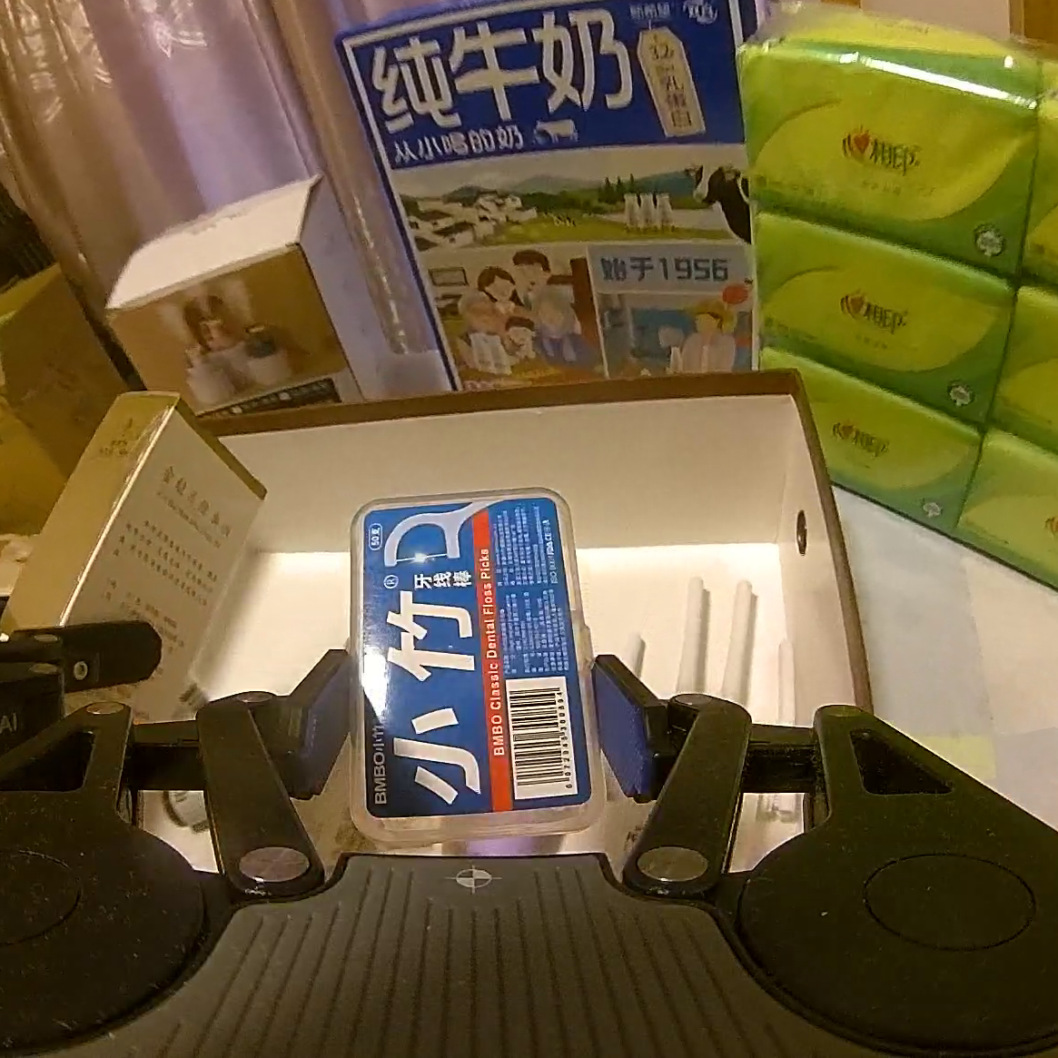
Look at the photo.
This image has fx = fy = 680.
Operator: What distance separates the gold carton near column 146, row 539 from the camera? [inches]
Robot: 7.7
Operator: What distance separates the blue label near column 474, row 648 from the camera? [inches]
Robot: 5.3
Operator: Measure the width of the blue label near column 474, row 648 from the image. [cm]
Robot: 4.3
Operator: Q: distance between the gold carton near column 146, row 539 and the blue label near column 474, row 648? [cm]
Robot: 12.0
